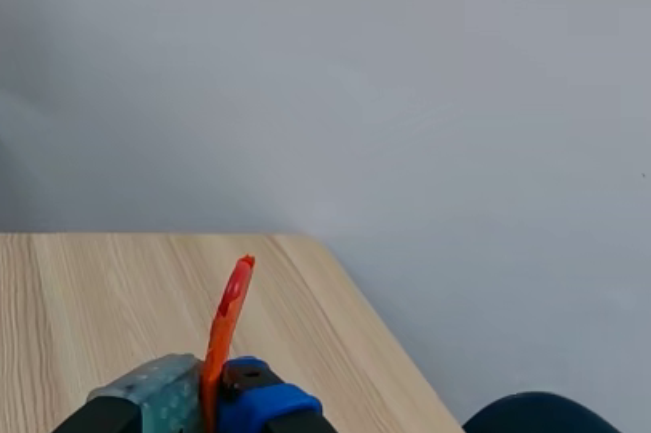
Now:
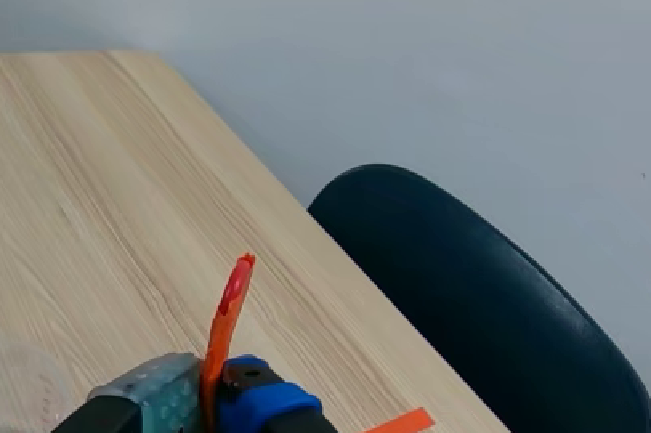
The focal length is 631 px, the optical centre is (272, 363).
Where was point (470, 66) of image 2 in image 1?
[641, 285]
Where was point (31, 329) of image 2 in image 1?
out of view
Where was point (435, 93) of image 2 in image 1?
[599, 306]
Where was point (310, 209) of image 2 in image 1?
[465, 426]
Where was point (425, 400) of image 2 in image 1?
out of view
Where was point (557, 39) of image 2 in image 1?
out of view
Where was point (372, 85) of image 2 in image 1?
[533, 292]
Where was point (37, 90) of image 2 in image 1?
[205, 273]
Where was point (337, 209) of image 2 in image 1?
out of view
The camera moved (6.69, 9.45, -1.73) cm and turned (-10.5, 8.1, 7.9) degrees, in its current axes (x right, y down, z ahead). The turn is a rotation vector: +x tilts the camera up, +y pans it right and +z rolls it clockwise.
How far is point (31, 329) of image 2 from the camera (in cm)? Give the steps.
Same point in image 1: out of view, so can't triangulate
Depth ~ 50.6 cm
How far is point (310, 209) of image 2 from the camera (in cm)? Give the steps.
Same point in image 1: (465, 426)
Lens distortion: small
With the camera's turn undone = (465, 426) rotated by (10.5, -8.1, -7.9) degrees = (370, 290)
Shift in y = 290 - 209 = 81 px
Pixels from centre = 290 - 363 = -73 px
Depth = (focal length * move down - pixels from centre * move ahead) / shift = (631 * 9.45 - (-73) * (-1.73)) / 81 = (5962.95 - 126.29) / 81 = 5836.66 / 81 = 72.1 cm
